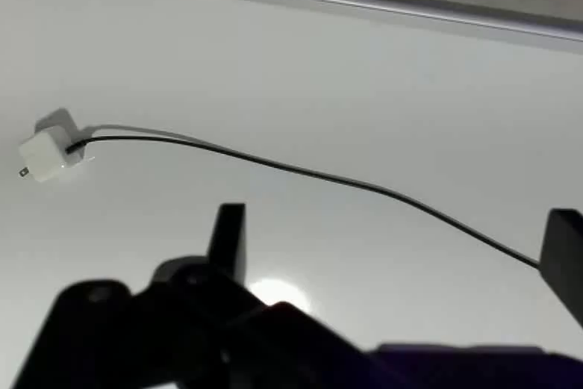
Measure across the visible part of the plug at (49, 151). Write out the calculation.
True span ≈ 5.7 cm
Opposite edges: (22, 168), (70, 139)
Apparent span = sqrt((70 - 22)^2 + (168 - 139)^2) = 56 px
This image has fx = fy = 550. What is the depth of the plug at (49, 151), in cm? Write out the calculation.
Distance from the camera = focal length * true span / apparent span = 550 * 5.7 / 56 = 56.0 cm
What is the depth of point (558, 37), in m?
0.440
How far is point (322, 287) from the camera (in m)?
0.543
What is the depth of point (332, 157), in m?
0.509
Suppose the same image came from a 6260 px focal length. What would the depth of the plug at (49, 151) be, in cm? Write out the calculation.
Distance from the camera = focal length * true span / apparent span = 6260 * 5.7 / 56 = 637.2 cm
